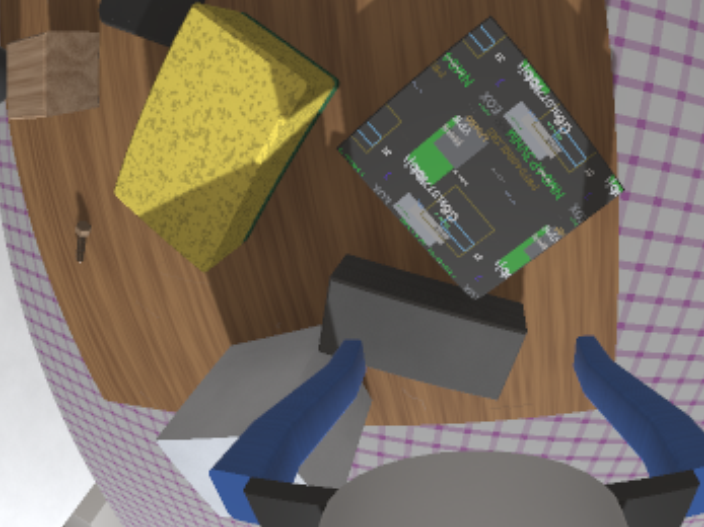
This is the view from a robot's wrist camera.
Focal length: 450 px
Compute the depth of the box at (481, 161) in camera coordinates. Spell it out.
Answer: fifteen centimetres
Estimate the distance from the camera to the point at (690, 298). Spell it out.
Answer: seventeen centimetres
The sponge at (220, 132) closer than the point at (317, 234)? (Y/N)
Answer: Y
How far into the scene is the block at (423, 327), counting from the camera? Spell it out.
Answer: eighteen centimetres
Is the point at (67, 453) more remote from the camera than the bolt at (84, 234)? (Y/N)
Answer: Y
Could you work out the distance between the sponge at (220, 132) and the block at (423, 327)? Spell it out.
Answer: eleven centimetres
